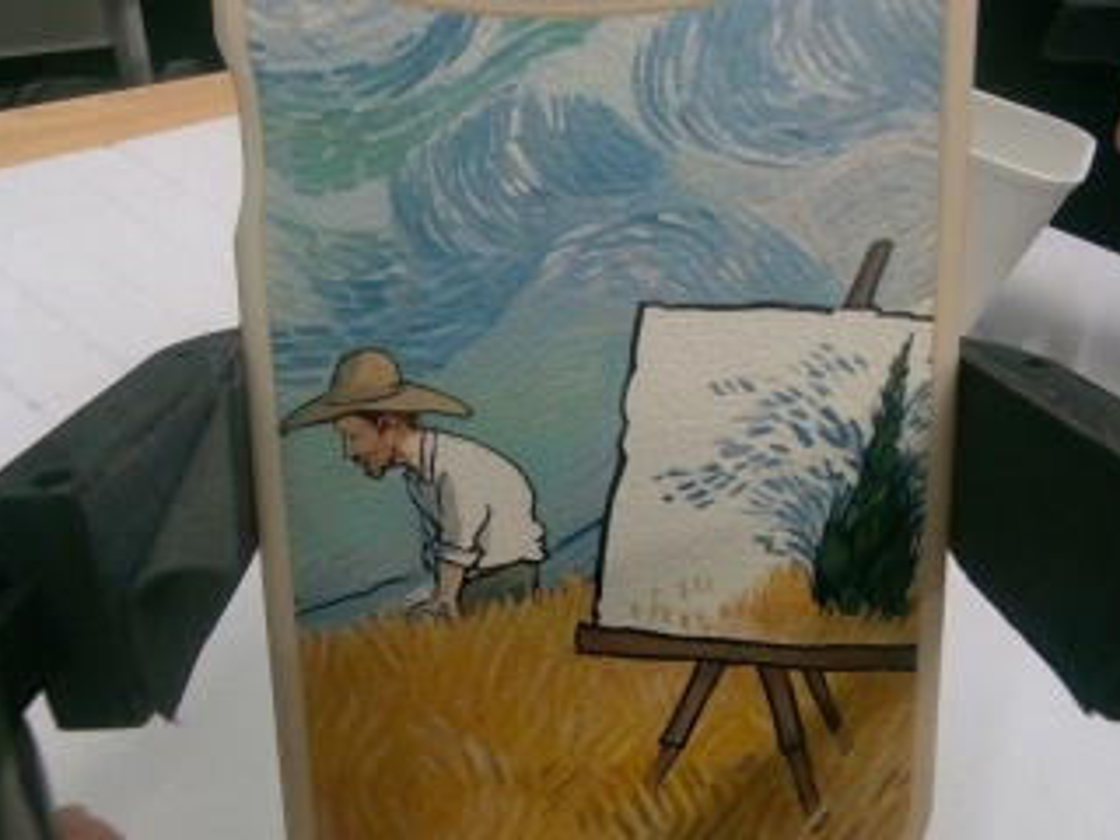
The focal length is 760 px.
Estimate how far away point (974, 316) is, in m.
0.334
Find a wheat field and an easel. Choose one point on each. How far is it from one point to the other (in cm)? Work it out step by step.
Wheat field: pixel (484, 729), depth ≈ 8.5 cm
Easel: pixel (712, 656), depth ≈ 8.4 cm
Offset in the image plane ≈ 2.7 cm
Depth offset = 8.5 - 8.4 = 0.1 cm
Total distance = sqrt(offset in the image plane^2 + depth offset^2) = sqrt(2.7^2 + 0.1^2) = 2.7 cm
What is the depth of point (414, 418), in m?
0.081
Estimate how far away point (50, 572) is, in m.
0.063
